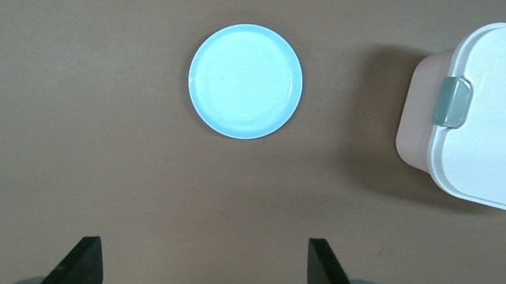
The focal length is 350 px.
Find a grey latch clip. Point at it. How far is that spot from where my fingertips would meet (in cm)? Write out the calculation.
Where the fingertips would meet: at (204, 257), depth ≈ 16.4 cm
Grey latch clip: at (455, 101), depth ≈ 44.9 cm
Ahead = object depth - fingertip depth = 44.9 - 16.4 = 28.5 cm
Right of the fingertips ≈ 30.6 cm
Down from the fingertips ≈ -9.3 cm
Straight-line distance = sqrt(ahead^2 + right^2 + down^2) = sqrt(28.5^2 + 30.6^2 + (-9.3)^2) = 42.8 cm
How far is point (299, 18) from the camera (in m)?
0.587
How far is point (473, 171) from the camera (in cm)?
45.9
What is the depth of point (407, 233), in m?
0.626
